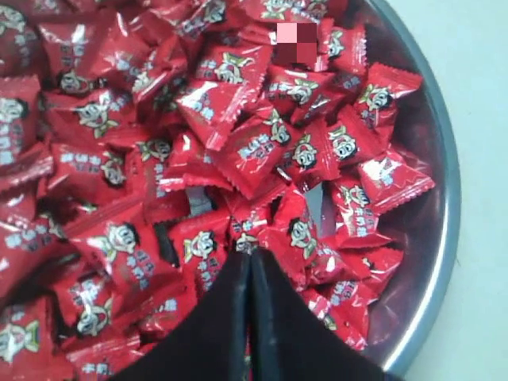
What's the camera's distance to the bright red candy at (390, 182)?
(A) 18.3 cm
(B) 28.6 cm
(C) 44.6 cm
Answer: A
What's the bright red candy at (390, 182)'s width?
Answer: 2.4 cm
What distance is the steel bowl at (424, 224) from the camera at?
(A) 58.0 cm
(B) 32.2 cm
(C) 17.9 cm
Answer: C
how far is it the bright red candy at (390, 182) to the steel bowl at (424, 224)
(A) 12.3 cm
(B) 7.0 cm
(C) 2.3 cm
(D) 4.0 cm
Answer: C
